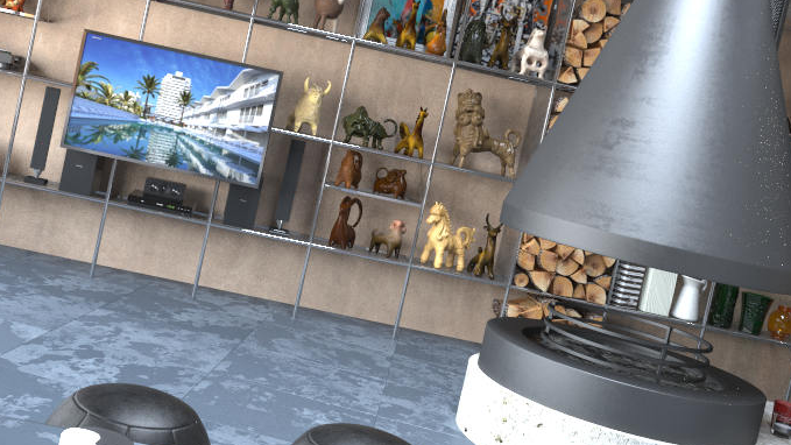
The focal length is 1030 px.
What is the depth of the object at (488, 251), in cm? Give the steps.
Edges: (488, 214), (476, 276)
Physical size: about 35.3 cm
Size in the image = sqrt((488 - 476)^2 + (276 - 214)^2) = 63 px
Distance from the camera = focal length * physical size / size in the image = 1030 * 35.3 / 63 = 577.1 cm
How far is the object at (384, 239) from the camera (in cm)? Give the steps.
Edges: (394, 220), (394, 257)
Physical size: about 20.8 cm
Size in the image = 257 - 220 = 37 px
Distance from the camera = focal length * physical size / size in the image = 1030 * 20.8 / 37 = 579.0 cm
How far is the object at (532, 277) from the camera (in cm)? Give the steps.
Edges: (516, 273), (551, 282)
Physical size: about 20.4 cm
Size in the image = sqrt((551 - 516)^2 + (282 - 273)^2) = 36 px
Distance from the camera = focal length * physical size / size in the image = 1030 * 20.4 / 36 = 583.7 cm
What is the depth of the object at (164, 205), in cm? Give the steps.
Edges: (127, 196), (193, 212)
Physical size: about 38.0 cm
Size in the image = sqrt((193 - 127)^2 + (212 - 196)^2) = 68 px
Distance from the camera = focal length * physical size / size in the image = 1030 * 38.0 / 68 = 575.6 cm
